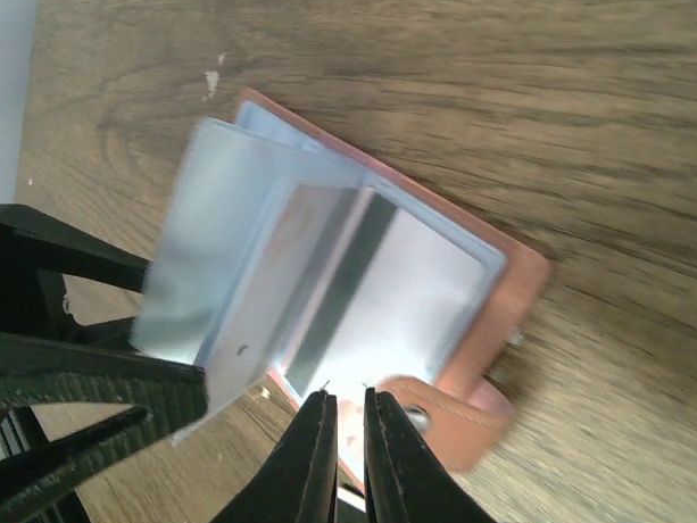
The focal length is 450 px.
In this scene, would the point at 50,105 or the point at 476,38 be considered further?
the point at 50,105

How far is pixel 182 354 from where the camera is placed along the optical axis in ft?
0.451

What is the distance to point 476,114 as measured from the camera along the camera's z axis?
139mm

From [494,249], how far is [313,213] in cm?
5.4

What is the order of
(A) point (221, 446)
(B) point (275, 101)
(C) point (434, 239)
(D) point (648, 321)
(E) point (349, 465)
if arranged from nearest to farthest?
1. (D) point (648, 321)
2. (C) point (434, 239)
3. (E) point (349, 465)
4. (B) point (275, 101)
5. (A) point (221, 446)

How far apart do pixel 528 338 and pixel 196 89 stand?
8.44 inches

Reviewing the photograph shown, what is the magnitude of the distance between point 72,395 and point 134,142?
0.230 metres

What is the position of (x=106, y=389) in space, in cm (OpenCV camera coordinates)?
(-6.0, 3.2, 10.8)

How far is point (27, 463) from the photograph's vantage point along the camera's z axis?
11.5 centimetres

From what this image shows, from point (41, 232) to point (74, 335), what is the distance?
46mm

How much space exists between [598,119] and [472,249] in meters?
0.047

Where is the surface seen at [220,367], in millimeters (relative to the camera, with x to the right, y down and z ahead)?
(-39, 32, 133)

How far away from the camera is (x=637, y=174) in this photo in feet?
0.367

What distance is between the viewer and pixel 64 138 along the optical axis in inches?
14.88

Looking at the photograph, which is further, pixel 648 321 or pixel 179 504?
pixel 179 504

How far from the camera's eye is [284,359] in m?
0.180

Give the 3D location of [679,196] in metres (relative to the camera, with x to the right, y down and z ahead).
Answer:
(0.079, -0.016, 0.106)

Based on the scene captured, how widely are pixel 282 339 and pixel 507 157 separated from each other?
10.3 cm

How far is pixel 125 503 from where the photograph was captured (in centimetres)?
29.3

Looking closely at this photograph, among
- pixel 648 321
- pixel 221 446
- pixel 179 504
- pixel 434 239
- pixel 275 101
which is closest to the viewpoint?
pixel 648 321

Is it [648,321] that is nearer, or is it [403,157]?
[648,321]

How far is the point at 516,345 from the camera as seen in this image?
0.428ft

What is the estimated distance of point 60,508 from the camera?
36.9 cm
